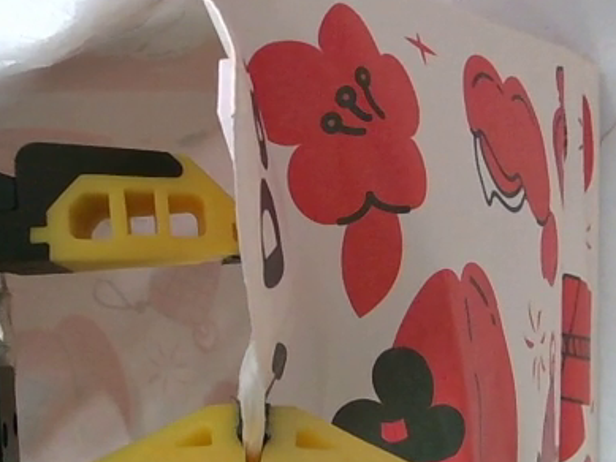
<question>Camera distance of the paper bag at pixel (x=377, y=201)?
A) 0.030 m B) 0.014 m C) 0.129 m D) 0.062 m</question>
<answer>C</answer>
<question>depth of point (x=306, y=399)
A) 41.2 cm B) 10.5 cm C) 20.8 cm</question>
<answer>B</answer>
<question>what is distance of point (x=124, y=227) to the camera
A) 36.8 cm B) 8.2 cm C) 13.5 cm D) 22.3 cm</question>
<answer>C</answer>
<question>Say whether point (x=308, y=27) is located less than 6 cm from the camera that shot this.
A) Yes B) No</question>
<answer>B</answer>
